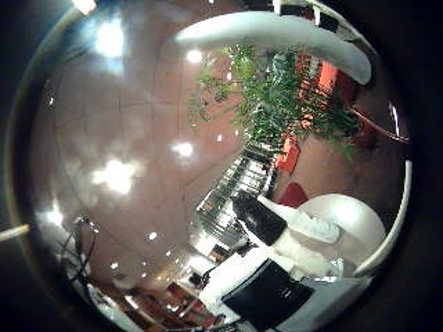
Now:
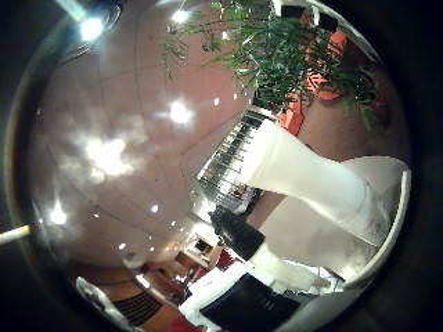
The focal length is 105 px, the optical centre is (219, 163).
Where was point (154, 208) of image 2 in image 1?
[152, 234]
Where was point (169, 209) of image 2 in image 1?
[167, 238]
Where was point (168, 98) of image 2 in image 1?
[178, 133]
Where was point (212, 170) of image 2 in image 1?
[212, 202]
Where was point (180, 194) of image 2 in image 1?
[179, 224]
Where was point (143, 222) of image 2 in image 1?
[139, 246]
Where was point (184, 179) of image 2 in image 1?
[185, 210]
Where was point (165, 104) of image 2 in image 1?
[175, 138]
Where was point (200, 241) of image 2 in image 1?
[194, 275]
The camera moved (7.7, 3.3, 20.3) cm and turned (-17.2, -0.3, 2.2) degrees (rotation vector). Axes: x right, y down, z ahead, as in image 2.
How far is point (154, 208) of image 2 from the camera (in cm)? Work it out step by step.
Match in image 1: (152, 234)
Lens distortion: too large to triangulate
Depth by eye: about 308.5 cm
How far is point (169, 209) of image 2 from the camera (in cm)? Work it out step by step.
Match in image 1: (167, 238)
Lens distortion: too large to triangulate
Depth by eye: about 390.7 cm
